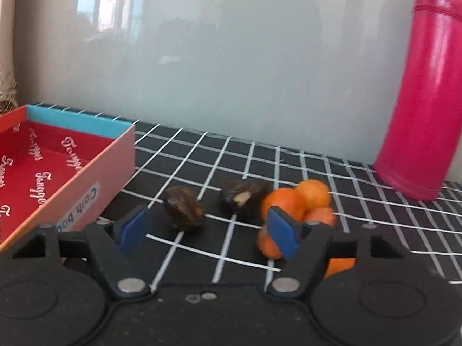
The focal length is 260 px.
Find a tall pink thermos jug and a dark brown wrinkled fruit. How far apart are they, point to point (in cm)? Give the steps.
Tall pink thermos jug: pixel (433, 108), depth ≈ 26.1 cm
Dark brown wrinkled fruit: pixel (183, 208), depth ≈ 19.9 cm
Gap across the image ≈ 34.5 cm
Depth gap = 26.1 - 19.9 = 6.2 cm
Total distance = sqrt(gap across the image^2 + depth gap^2) = sqrt(34.5^2 + 6.2^2) = 35.1 cm
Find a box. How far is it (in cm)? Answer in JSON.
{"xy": [35, 165], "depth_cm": 25.9}
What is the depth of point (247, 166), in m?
0.337
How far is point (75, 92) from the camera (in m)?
0.490
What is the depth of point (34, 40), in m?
0.466
